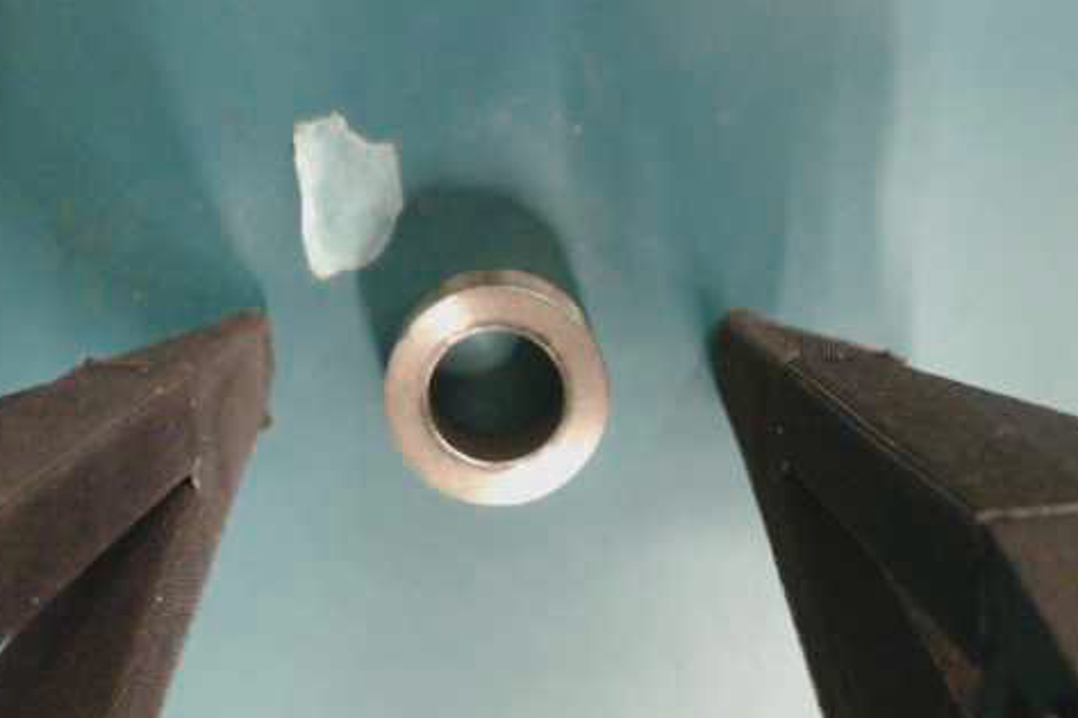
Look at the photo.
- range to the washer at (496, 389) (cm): 17
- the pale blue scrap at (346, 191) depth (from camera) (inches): 6
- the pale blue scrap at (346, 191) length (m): 0.02
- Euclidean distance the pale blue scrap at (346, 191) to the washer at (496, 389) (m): 0.03
